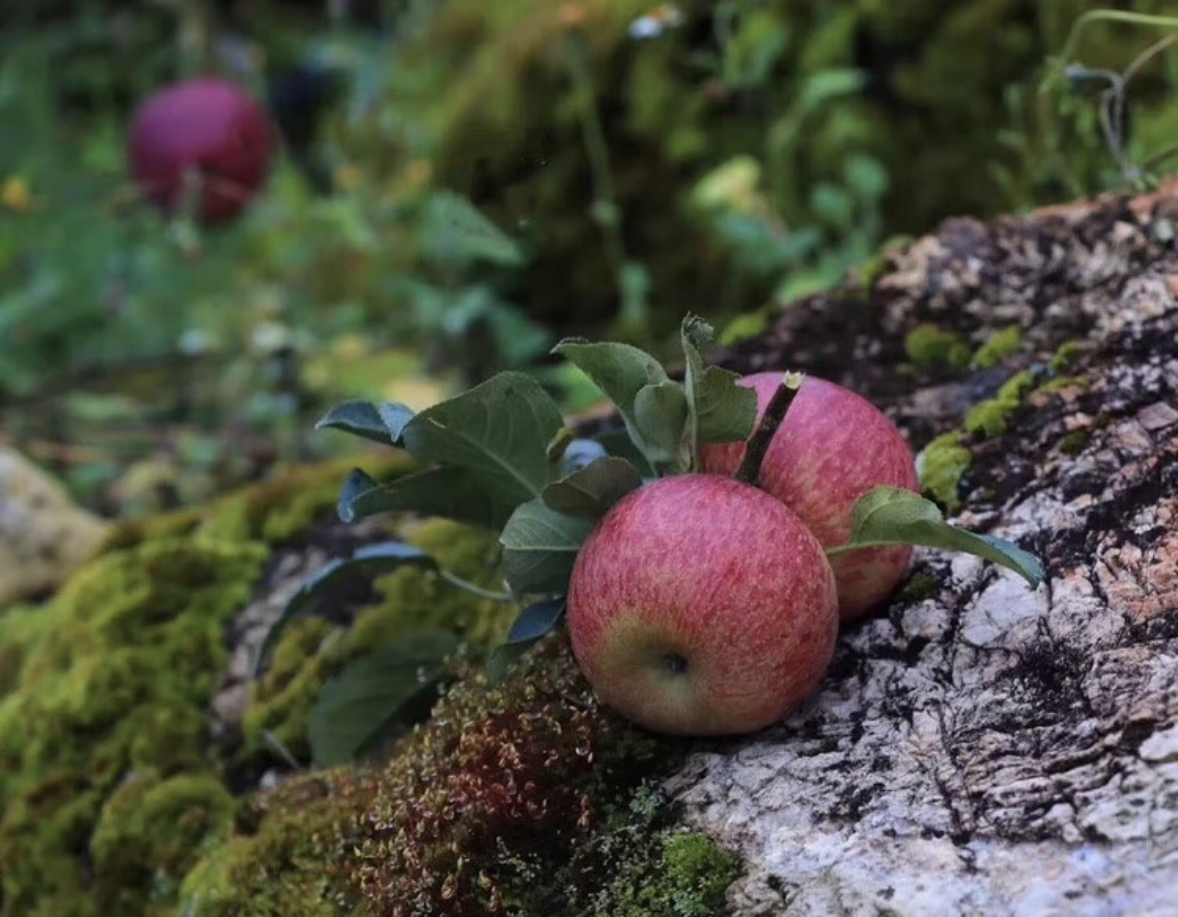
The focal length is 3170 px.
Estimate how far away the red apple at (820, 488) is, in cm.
87.1
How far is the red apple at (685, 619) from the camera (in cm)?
83.6
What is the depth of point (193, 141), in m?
1.91
